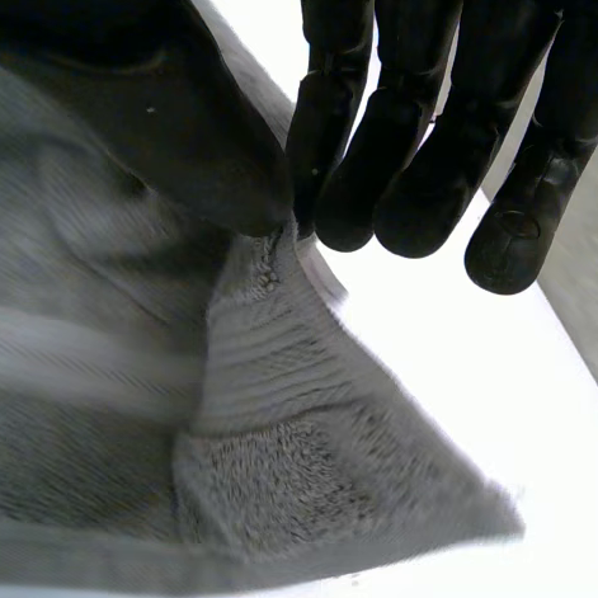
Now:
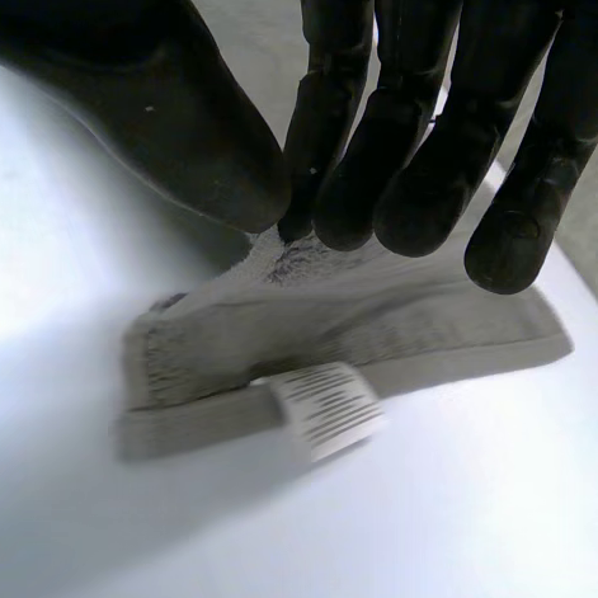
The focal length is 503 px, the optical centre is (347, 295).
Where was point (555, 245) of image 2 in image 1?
[547, 302]
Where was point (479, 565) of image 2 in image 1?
out of view
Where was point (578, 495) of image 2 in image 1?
[544, 555]
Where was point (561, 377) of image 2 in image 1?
[540, 440]
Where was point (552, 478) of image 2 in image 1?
[522, 539]
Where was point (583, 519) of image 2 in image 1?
[547, 578]
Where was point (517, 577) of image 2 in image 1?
out of view
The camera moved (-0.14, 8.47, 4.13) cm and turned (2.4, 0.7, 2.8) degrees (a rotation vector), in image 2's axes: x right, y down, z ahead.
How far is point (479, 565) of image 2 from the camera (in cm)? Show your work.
Match in image 1: out of view, so can't triangulate
Depth ~ 32.6 cm
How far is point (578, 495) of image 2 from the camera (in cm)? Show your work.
Match in image 1: (544, 555)
Lens distortion: small
Without the rotation = (544, 555) rotated by (-2.4, -0.7, -2.8) degrees = (554, 571)
Parallax in y = 571 - 495 = 76 px
Pixels from centre = 571 - 295 = 276 px
Depth = (focal length * move down - pixels from centre * move ahead) / parallax = (503 * 8.47 - 276 * 4.13) / 76 = (4260.41 - 1139.88) / 76 = 3120.53 / 76 = 41.1 cm
